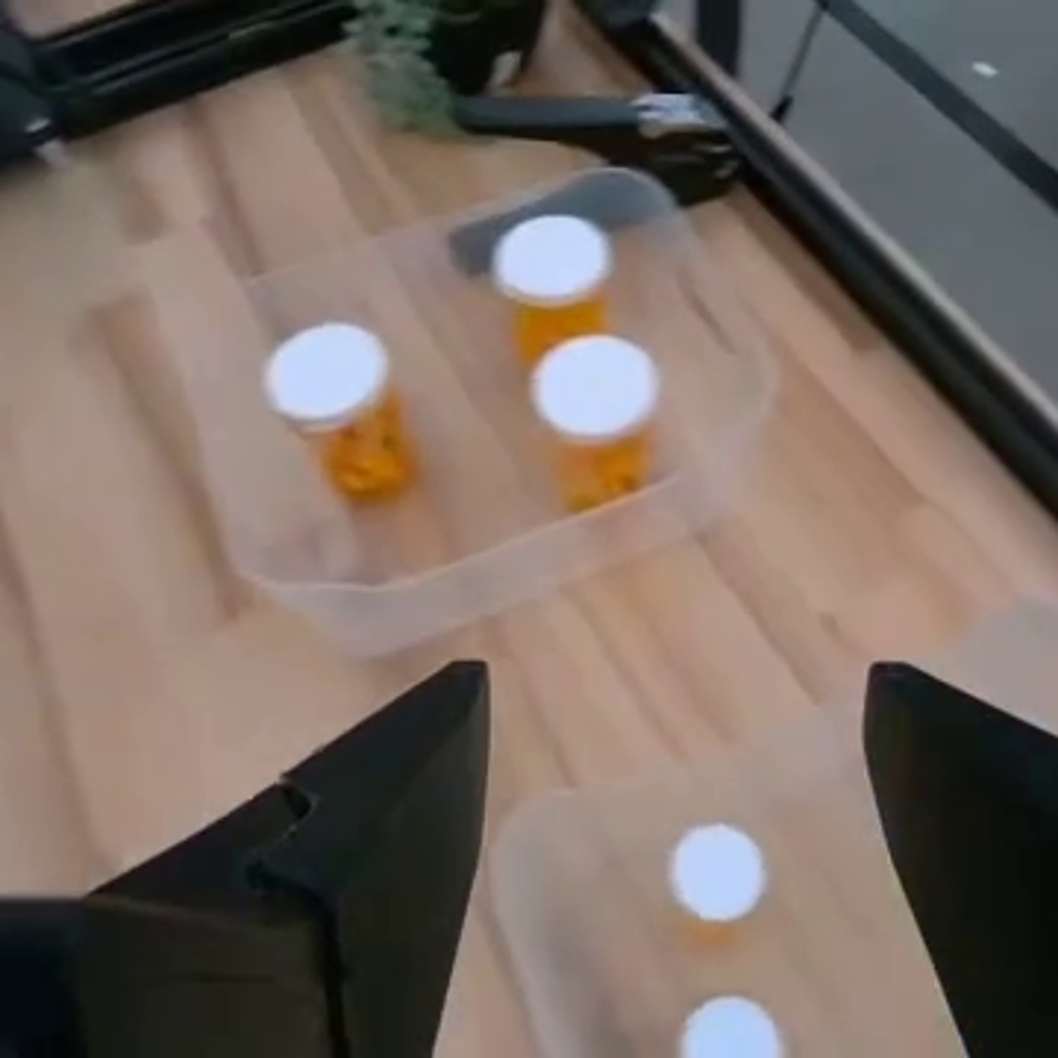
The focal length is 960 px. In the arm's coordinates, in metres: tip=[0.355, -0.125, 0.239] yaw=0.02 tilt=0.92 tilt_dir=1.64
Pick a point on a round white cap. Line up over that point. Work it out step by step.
Round white cap: pixel (718, 877)
Where the gripper would land: (680, 981)
Gap right in the image ≈ 0.010 m
Gap up in the image ≈ 0.019 m
Image right, in the arm's axes = (cos(yaw), sin(yaw)) = (cos(0.02), sin(0.02)) = (1.000, 0.020)
Image up, in the arm's axes = (-sin(yaw), cos(yaw)) = (-0.020, 1.000)
Move = gap right × image right + gap up × image up = 0.010 × (1.000, 0.020) + 0.019 × (-0.020, 1.000) = (0.010, 0.019) m
Goal = tip + move = (0.355, -0.125) + (0.010, 0.019) = (0.365, -0.106) m
Length of the move = √(0.010² + 0.019²) = 0.021 m
Lined up before the move (within 0.02 m)? 0.021 ≥ 0.02, so no
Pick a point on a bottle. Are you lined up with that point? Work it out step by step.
Bottle: pixel (327, 368)
Where the gripper would land: (680, 981)
Gap right in the image ≈ -0.125 m
Gap up in the image ≈ 0.200 m
Image right, in the arm's axes = (cos(yaw), sin(yaw)) = (cos(0.02), sin(0.02)) = (1.000, 0.020)
Image up, in the arm's axes = (-sin(yaw), cos(yaw)) = (-0.020, 1.000)
Move = gap right × image right + gap up × image up = -0.125 × (1.000, 0.020) + 0.200 × (-0.020, 1.000) = (-0.129, 0.198) m
Goal = tip + move = (0.355, -0.125) + (-0.129, 0.198) = (0.226, 0.073) m
Length of the move = √((-0.129)² + 0.198²) = 0.236 m
Lined up (within 0.02 m)? 0.236 ≥ 0.02, so no
